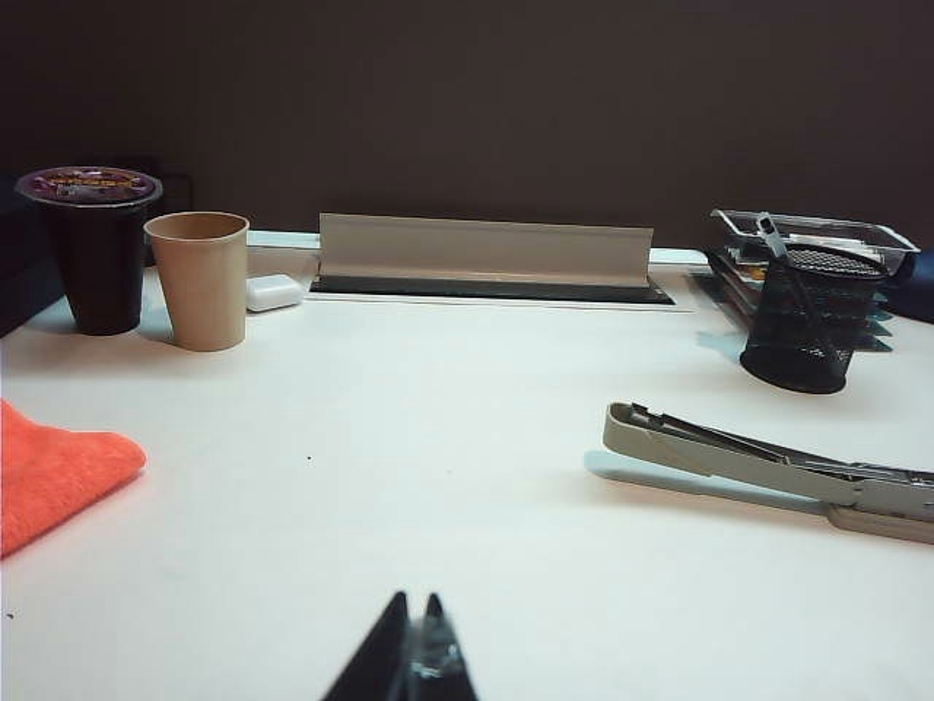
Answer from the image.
Moving straight along its axis, the tool tip reaches the level of the stapler located at x=877, y=500 after 0.23 metres.
Looking down the gripper's axis, the fingertips are behind the orange cloth located at x=60, y=470 by 0.21 metres.
To bring the tool in line with the stapler located at x=877, y=500, nudge it right.
Aligning the TCP with the orange cloth located at x=60, y=470 requires a shift to the left.
